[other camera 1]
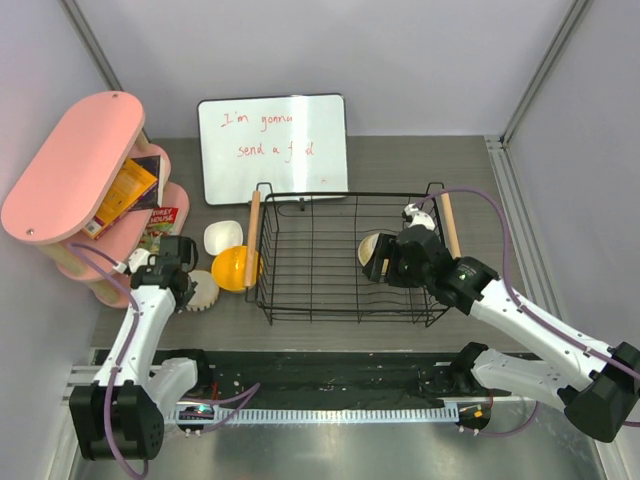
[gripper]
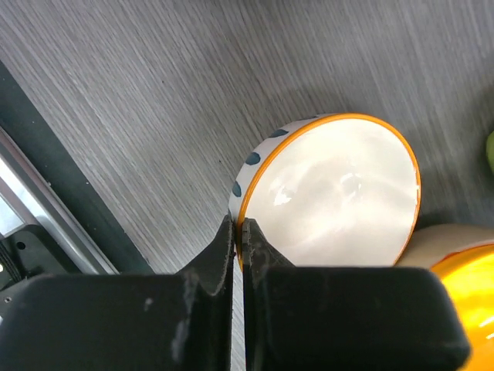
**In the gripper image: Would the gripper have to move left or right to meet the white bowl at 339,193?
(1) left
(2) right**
(2)

